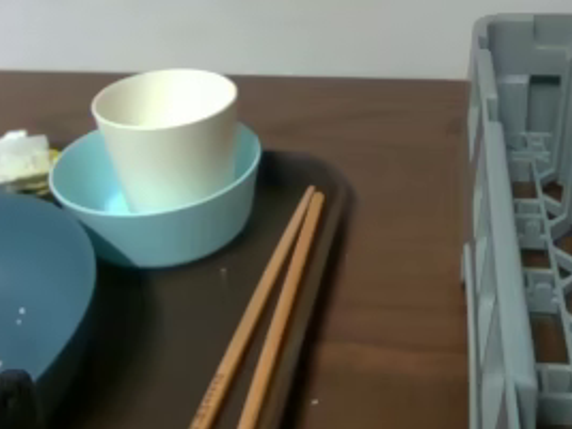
Can you tell me which is farther away, pixel (60,62) or pixel (71,195)?
Answer: pixel (60,62)
In this picture, how far from the camera is pixel (558,131)?
Answer: 0.442 m
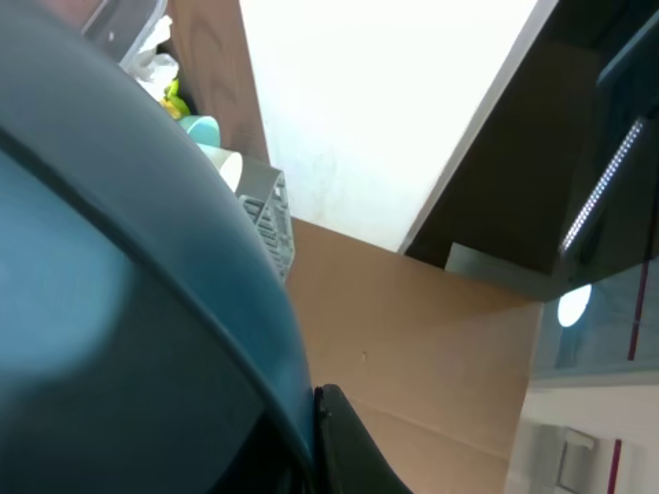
Can you tell me which is farther away, pixel (641,340) or pixel (374,65)?
Answer: pixel (641,340)
In this picture, how far from the camera is pixel (647,464)?
Answer: 2.979 m
